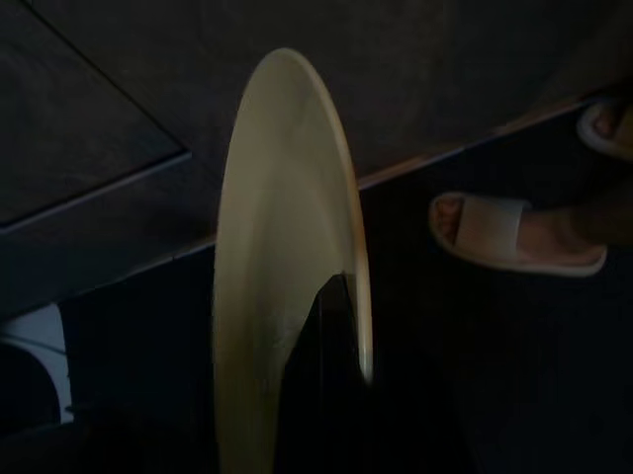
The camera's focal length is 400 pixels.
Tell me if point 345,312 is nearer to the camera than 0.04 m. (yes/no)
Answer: no
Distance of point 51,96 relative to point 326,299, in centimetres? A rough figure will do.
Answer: Approximately 31 cm.
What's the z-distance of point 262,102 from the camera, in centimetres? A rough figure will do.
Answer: Approximately 16 cm.
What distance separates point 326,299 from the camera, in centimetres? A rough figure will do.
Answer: Maybe 9 cm.
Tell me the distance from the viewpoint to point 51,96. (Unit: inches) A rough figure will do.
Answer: The depth is 12 in.
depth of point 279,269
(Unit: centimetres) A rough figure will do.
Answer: Somewhere near 18 cm.
